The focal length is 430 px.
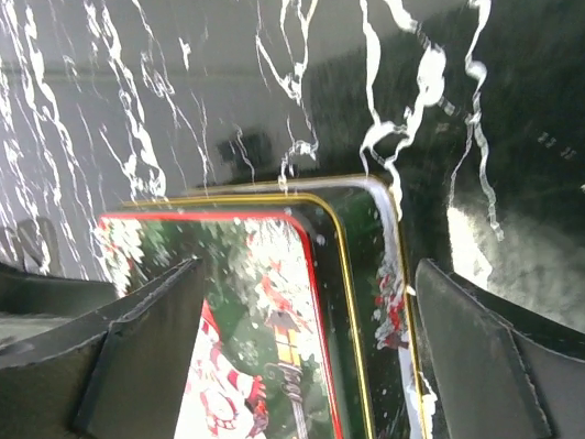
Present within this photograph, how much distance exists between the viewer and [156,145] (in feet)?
1.01

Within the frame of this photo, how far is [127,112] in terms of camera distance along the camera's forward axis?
0.33m

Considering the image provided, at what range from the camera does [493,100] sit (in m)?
0.15

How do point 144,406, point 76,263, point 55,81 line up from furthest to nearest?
point 76,263 > point 55,81 > point 144,406

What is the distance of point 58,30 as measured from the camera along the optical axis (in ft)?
1.19

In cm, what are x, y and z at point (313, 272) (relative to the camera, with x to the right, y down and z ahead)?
(0.8, 1.9, 15.4)

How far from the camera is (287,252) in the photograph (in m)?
0.16

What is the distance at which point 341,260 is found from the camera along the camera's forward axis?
16.1 centimetres

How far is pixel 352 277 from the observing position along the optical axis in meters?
0.17

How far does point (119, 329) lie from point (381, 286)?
119 millimetres

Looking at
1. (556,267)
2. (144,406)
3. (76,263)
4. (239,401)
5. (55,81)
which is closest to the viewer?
(144,406)

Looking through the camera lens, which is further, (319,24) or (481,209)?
(319,24)

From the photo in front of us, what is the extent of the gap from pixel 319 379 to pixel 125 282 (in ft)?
0.46

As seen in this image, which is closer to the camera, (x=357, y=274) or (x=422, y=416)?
(x=357, y=274)

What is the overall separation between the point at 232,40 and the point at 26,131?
0.34 meters

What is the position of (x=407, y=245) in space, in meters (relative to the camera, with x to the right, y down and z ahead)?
(0.053, 0.012, 0.195)

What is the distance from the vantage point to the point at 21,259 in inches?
23.40

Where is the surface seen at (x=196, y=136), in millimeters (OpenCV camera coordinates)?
(-61, -53, 277)

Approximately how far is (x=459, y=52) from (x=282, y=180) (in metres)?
0.11

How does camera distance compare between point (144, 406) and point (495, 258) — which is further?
point (495, 258)

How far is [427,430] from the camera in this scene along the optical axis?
21.5cm

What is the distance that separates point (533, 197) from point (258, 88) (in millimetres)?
146

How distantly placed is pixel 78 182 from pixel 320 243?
33.5cm
